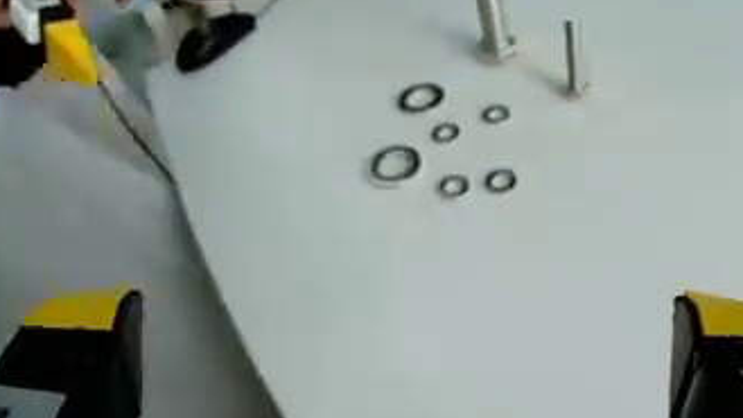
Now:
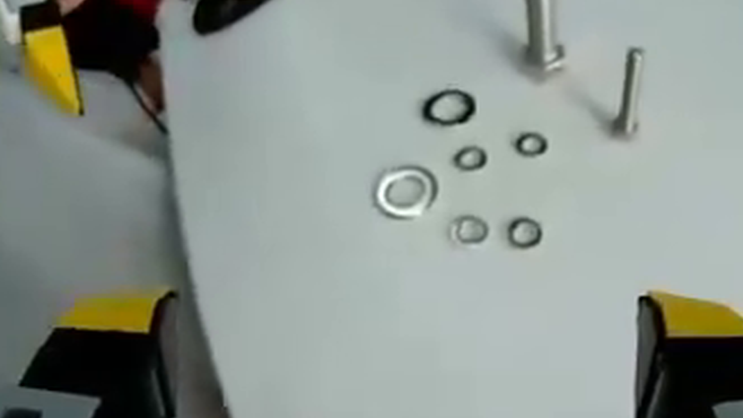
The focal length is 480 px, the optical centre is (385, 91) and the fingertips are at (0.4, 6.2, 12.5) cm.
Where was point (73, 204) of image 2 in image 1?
[88, 216]
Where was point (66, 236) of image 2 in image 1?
[84, 244]
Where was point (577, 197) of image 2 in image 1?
[541, 147]
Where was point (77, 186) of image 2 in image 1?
[90, 201]
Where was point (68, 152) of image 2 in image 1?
[78, 176]
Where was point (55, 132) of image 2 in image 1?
[66, 154]
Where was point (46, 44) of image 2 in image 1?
[66, 32]
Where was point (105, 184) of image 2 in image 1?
[114, 202]
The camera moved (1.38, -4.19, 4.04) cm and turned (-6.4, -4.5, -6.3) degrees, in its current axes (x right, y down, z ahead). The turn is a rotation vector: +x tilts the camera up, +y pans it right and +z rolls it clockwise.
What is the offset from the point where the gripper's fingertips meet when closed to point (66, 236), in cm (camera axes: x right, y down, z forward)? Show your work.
In image 1: (84, 244)
Lens distortion: too large to triangulate
Depth by eye ≈ 23.7 cm
Right of the camera ≈ -19.6 cm
Down from the camera ≈ 8.9 cm
From the fingertips = (right, down, depth) − fingertips = (-19.6, 8.9, 23.7) − (0.4, 6.2, 12.5) = (-20.0, 2.7, 11.2) cm
Between the fingers? no
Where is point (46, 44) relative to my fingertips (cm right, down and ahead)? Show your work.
In image 1: (66, 32)
Lens distortion: too large to triangulate
Depth by eye ≈ 18.7 cm
Right of the camera ≈ -16.3 cm
Down from the camera ≈ -2.3 cm
From the fingertips = (right, down, depth) − fingertips = (-16.3, -2.3, 18.7) − (0.4, 6.2, 12.5) = (-16.7, -8.5, 6.2) cm
Between the fingers? no
